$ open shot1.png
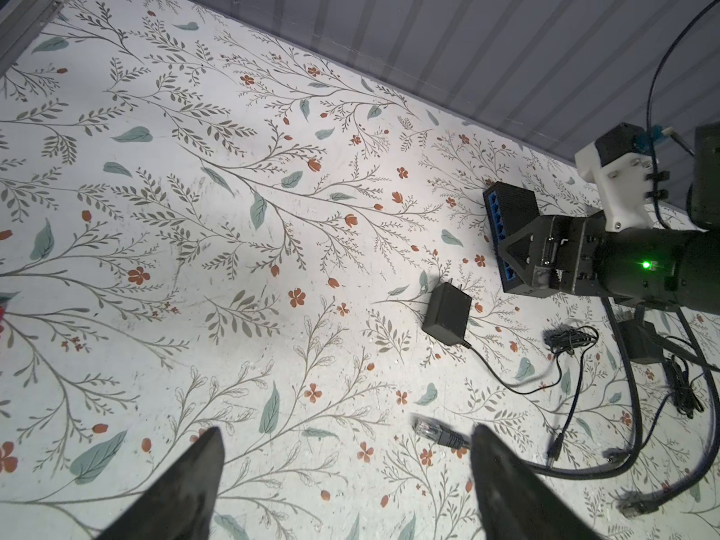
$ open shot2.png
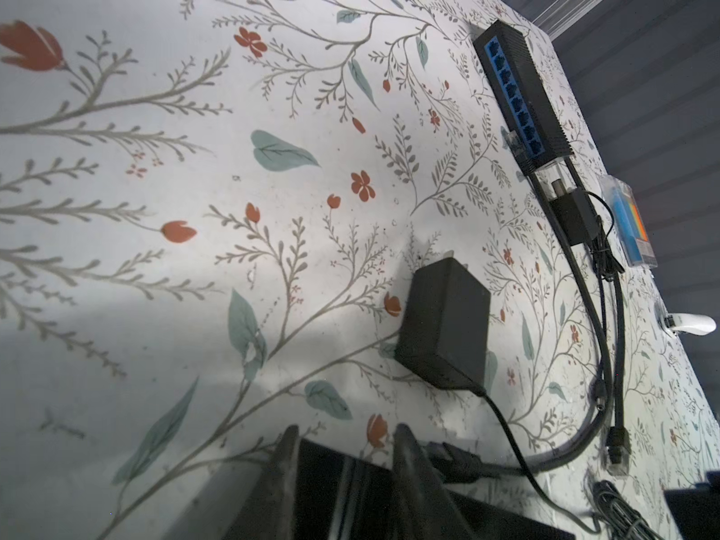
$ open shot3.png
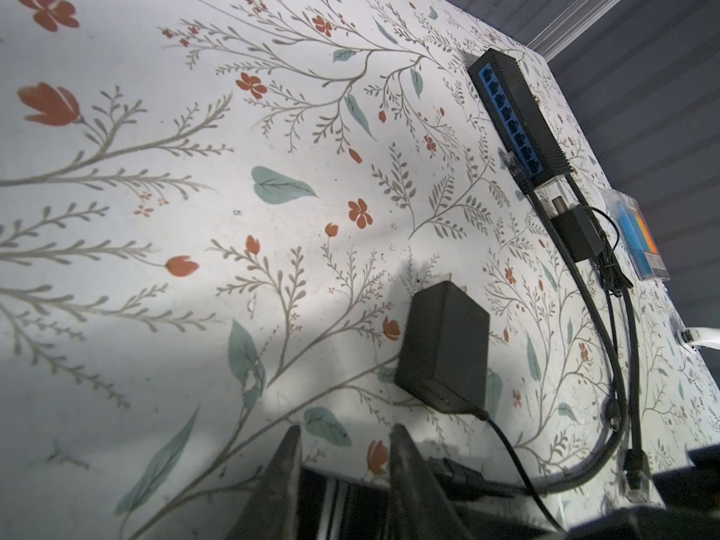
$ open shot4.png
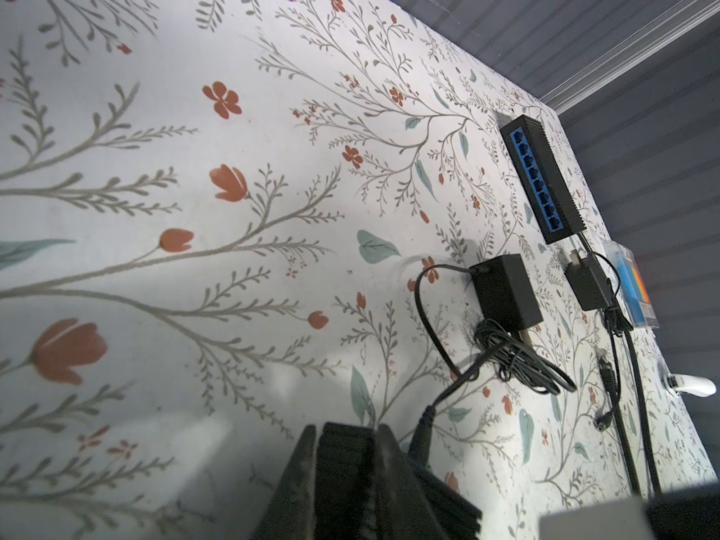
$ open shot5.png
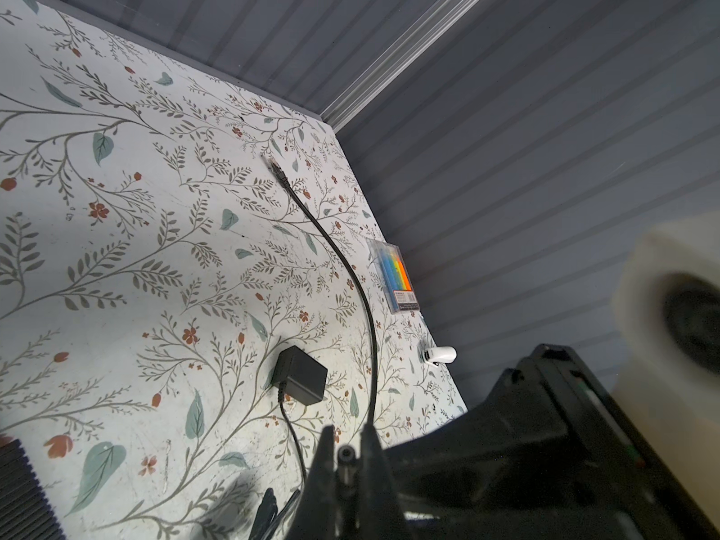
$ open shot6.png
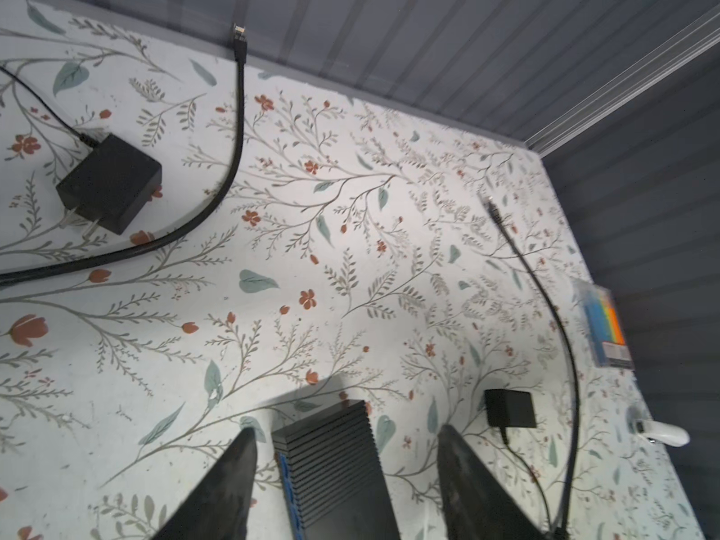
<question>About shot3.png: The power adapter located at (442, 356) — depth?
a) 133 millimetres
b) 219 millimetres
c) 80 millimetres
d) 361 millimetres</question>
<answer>a</answer>
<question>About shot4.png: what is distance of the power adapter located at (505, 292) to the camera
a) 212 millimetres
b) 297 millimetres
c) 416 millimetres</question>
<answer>a</answer>
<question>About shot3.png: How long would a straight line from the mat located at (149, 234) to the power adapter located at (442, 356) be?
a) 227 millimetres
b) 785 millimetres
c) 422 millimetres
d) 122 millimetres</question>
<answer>d</answer>
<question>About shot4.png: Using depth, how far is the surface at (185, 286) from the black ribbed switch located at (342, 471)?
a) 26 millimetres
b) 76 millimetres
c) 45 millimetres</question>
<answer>b</answer>
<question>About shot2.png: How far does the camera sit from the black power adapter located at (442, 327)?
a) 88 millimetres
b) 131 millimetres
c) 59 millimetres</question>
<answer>b</answer>
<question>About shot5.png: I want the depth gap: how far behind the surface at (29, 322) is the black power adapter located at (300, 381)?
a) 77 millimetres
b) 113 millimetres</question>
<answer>b</answer>
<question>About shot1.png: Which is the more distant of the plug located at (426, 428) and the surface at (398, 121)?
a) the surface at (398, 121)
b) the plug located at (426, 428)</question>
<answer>a</answer>
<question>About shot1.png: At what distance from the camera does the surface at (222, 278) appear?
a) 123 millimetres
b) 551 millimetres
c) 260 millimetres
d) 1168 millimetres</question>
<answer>c</answer>
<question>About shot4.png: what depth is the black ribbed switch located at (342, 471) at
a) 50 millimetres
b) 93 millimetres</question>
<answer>b</answer>
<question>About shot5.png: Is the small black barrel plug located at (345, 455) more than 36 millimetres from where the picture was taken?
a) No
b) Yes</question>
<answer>b</answer>
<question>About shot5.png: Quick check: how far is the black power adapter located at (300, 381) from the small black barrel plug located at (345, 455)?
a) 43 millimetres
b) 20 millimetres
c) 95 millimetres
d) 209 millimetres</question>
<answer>d</answer>
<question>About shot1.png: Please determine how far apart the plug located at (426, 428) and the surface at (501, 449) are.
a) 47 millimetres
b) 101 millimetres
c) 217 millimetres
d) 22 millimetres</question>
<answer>c</answer>
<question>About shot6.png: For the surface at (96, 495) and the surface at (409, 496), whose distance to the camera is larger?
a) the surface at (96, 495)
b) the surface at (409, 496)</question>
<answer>b</answer>
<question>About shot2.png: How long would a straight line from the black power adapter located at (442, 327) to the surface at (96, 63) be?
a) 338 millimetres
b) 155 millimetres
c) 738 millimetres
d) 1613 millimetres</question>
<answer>b</answer>
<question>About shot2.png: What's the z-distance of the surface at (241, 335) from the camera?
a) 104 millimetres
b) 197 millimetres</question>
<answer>a</answer>
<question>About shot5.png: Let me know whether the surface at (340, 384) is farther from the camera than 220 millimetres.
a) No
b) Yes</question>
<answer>b</answer>
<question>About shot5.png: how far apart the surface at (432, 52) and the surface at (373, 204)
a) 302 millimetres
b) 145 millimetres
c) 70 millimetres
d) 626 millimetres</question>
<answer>a</answer>
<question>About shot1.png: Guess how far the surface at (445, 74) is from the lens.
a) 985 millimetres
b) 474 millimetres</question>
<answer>b</answer>
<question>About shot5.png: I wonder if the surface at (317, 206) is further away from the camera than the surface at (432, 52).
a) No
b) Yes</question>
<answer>a</answer>
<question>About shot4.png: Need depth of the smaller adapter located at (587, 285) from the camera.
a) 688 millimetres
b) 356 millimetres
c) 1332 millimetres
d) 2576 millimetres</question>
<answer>b</answer>
